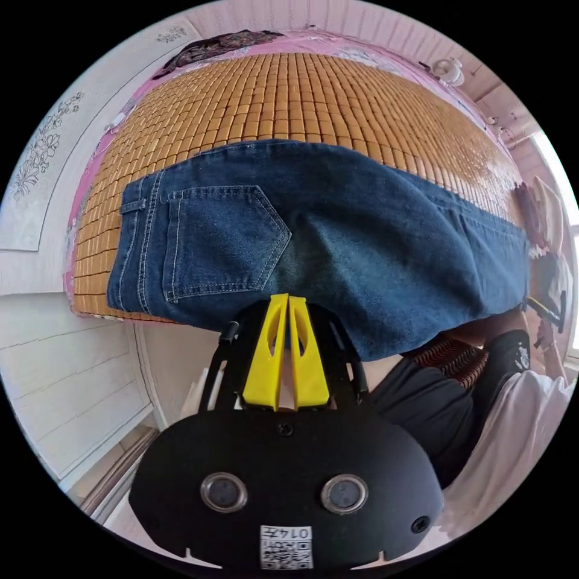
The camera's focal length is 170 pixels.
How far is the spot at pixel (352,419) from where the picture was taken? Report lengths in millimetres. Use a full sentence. The estimated depth of the spot at pixel (352,419) from the camera is 48mm.
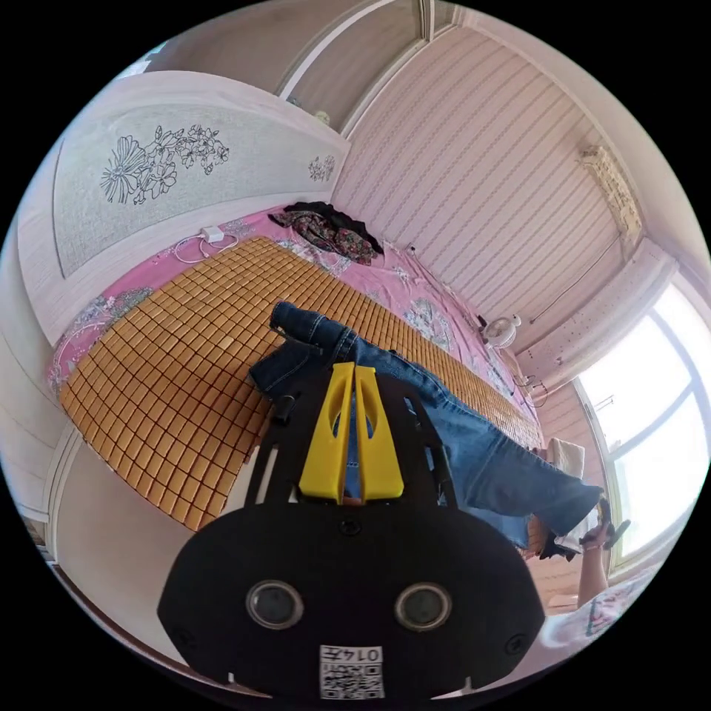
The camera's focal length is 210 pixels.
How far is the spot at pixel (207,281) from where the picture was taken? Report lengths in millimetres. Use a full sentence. The estimated depth of the spot at pixel (207,281) from the camera is 487mm.
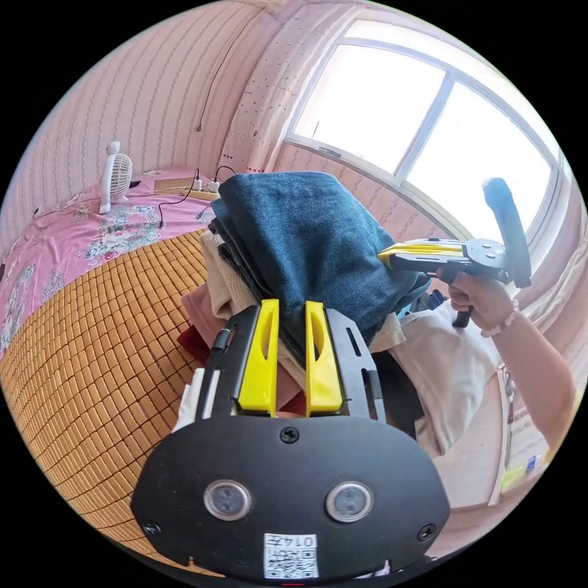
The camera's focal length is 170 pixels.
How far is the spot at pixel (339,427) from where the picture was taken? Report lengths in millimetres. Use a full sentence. The estimated depth of the spot at pixel (339,427) from the camera is 47mm.
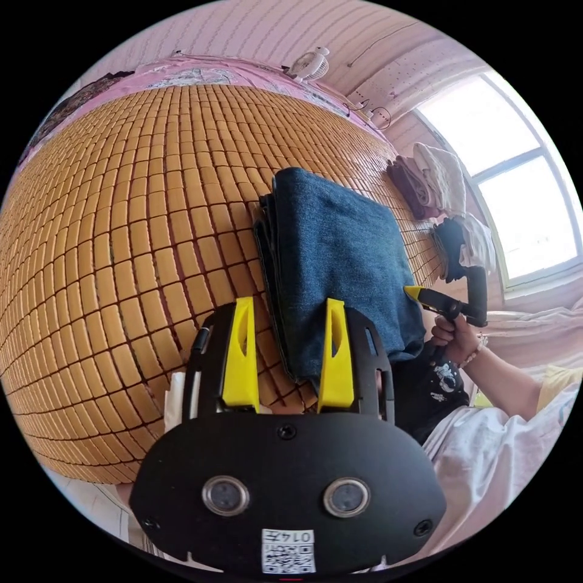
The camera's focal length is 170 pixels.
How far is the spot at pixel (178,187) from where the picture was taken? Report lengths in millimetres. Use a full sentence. The estimated depth of the spot at pixel (178,187) from the camera is 177mm.
